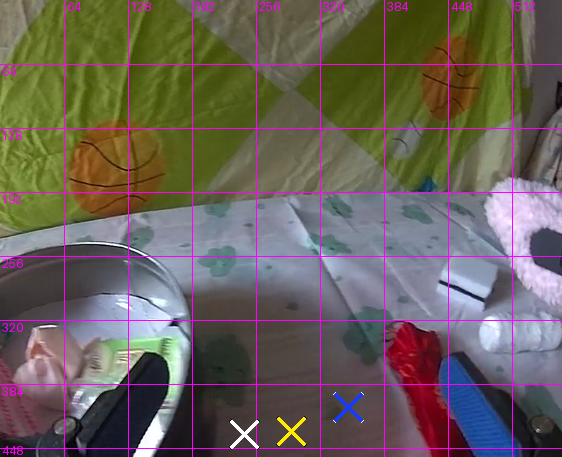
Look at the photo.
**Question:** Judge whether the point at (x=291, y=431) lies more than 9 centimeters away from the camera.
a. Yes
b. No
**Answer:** a. Yes

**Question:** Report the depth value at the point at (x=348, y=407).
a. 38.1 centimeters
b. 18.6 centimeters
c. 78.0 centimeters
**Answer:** b. 18.6 centimeters

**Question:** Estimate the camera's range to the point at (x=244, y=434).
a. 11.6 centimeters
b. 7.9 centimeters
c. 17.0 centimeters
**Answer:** c. 17.0 centimeters

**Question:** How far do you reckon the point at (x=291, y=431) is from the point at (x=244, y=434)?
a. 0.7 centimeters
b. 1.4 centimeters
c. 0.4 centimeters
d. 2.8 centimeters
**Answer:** d. 2.8 centimeters

